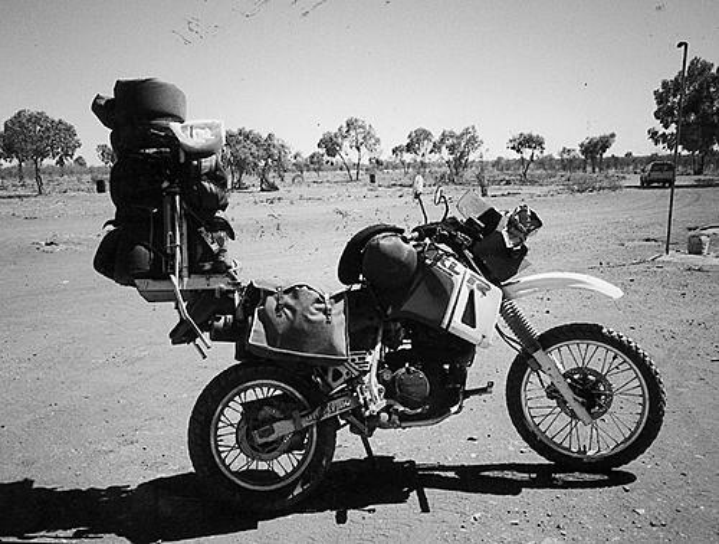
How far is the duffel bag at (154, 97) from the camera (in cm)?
321.9
